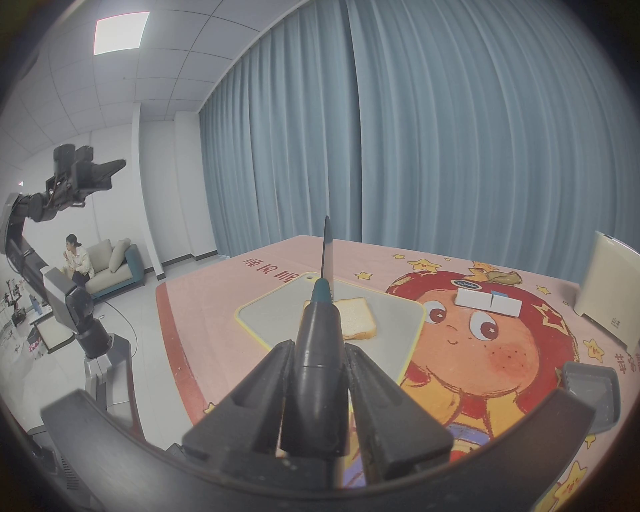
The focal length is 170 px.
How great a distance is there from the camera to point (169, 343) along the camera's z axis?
0.189m

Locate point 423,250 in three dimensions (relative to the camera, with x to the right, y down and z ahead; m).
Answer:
(0.588, -0.031, 0.895)

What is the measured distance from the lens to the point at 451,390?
0.117 m

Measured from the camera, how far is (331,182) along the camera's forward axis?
1.109 meters

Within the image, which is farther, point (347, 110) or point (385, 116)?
point (347, 110)

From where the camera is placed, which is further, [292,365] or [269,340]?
[269,340]

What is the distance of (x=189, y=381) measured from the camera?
0.140 metres

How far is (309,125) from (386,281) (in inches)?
49.45

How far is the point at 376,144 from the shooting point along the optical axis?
855 millimetres

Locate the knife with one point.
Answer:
(326, 253)

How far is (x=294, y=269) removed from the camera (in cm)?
42.2

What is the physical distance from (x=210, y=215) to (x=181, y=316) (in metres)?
3.087

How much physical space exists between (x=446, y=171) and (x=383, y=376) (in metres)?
0.992

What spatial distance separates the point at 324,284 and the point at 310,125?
1.361 m

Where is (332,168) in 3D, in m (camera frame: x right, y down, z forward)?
(0.086, -0.578, 1.070)

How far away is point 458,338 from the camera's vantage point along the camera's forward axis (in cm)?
17.5

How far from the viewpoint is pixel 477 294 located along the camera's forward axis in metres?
0.215

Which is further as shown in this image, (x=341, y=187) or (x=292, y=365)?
(x=341, y=187)

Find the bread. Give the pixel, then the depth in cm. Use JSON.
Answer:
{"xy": [351, 317], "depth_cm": 22.7}
